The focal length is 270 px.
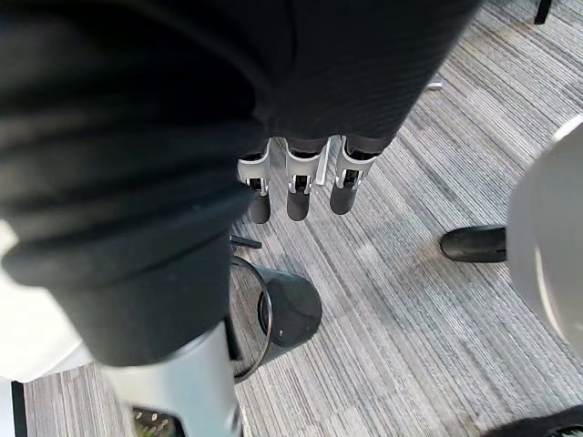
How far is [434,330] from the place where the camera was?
0.507 meters

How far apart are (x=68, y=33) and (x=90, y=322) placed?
4.5 cm

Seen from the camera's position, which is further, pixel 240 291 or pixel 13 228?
pixel 240 291

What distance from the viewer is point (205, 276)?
57mm

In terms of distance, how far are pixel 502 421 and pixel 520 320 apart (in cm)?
16.7

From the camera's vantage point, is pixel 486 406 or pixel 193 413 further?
pixel 486 406

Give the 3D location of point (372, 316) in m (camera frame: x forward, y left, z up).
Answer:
(0.568, -0.182, -0.180)

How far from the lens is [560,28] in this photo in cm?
48.6

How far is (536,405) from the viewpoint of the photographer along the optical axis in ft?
1.377

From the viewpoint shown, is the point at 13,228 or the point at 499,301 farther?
the point at 499,301

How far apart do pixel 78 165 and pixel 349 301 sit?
1.986 feet

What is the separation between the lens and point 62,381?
3.987 feet

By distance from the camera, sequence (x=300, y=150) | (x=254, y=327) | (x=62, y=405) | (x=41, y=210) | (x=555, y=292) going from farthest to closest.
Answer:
(x=62, y=405) → (x=254, y=327) → (x=555, y=292) → (x=300, y=150) → (x=41, y=210)

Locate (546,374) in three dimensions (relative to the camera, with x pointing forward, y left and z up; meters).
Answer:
(0.421, -0.410, -0.228)

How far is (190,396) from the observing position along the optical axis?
0.198ft

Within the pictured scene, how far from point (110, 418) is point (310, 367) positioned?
0.849 m

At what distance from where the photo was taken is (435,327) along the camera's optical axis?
0.507 metres

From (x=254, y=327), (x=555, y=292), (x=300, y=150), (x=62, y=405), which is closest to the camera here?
(x=300, y=150)

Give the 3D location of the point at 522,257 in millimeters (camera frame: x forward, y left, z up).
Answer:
(181, -158, -18)

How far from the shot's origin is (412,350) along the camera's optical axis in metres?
0.520

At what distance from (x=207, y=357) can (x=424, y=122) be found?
2.160ft

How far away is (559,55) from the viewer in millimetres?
481

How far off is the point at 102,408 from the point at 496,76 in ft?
5.013
